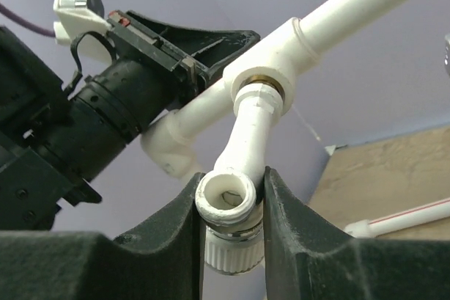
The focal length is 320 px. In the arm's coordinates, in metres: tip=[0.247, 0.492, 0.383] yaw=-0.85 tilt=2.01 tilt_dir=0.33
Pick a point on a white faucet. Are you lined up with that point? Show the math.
White faucet: pixel (249, 128)
Where the gripper would land, going straight down: below the picture
Gap right in the picture ~ 0.018 m
Gap up in the picture ~ 0.012 m
Picture right, in the arm's axes = (cos(yaw), sin(yaw)) = (cos(-0.85), sin(-0.85)) = (0.660, -0.751)
Picture up, in the arm's axes = (-sin(yaw), cos(yaw)) = (0.751, 0.660)
Move = gap right * picture right + gap up * picture up = 0.018 * (0.660, -0.751) + 0.012 * (0.751, 0.660) = (0.021, -0.006) m
Target = tip + move = (0.247, 0.492) + (0.021, -0.006) = (0.268, 0.486) m
Distance to move = sqrt(0.021**2 + (-0.006)**2) = 0.022 m
Lined up (within 0.02 m)? 0.022 >= 0.02, so no
